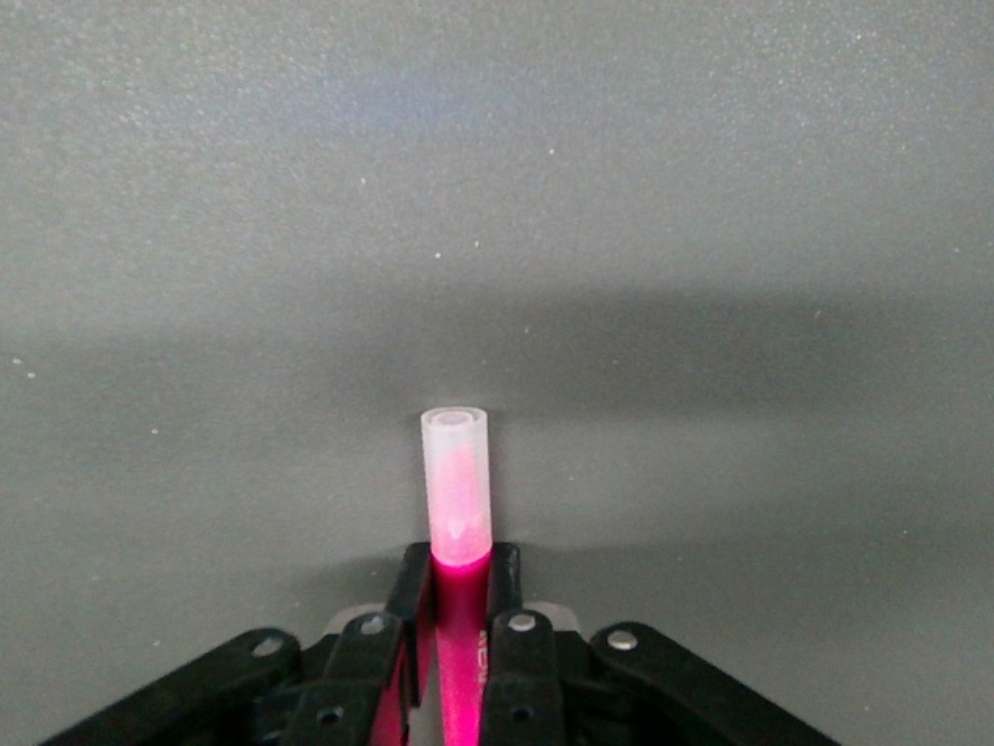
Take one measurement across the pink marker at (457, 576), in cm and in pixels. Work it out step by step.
Real size ~ 1.3 cm
Endpoints: (435, 578), (486, 574)
Size in pixels = sqrt((486 - 435)**2 + (578 - 574)**2) = 51 px
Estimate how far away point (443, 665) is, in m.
0.15
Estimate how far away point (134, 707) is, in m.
0.10
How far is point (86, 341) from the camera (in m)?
0.13
